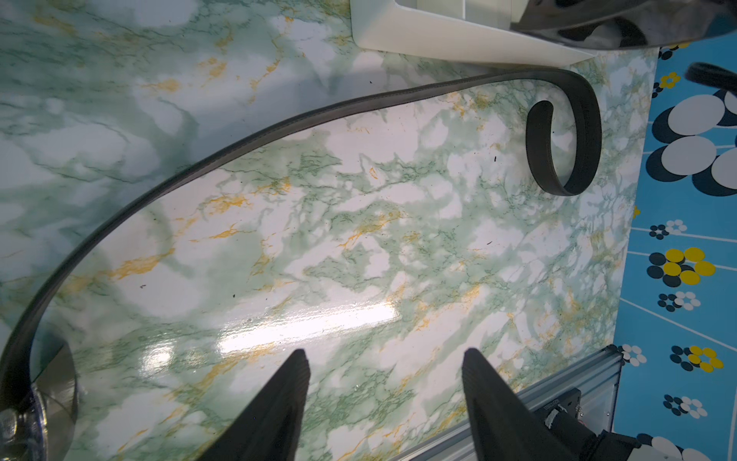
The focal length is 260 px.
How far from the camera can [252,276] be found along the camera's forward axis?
8.53 inches

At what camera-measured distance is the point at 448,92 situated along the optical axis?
28.1 cm

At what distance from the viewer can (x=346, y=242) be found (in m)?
0.25

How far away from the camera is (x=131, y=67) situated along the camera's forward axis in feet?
0.55

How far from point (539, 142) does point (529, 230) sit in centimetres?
12.5

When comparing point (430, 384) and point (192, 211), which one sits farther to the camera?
point (430, 384)

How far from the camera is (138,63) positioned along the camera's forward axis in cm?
16.8

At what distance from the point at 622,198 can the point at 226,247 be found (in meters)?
0.73

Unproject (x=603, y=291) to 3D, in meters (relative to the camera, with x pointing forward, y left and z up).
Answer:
(0.558, -0.481, -0.153)

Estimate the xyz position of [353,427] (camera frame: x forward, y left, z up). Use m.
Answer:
(0.283, 0.030, -0.216)

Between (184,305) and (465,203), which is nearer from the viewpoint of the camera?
(184,305)

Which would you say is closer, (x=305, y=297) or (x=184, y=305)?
(x=184, y=305)

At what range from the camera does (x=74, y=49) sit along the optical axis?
0.505ft

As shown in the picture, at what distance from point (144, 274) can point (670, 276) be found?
0.90m

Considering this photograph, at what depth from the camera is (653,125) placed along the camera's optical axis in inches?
23.06

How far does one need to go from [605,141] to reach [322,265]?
56.3 cm

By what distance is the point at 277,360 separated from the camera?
0.23 m
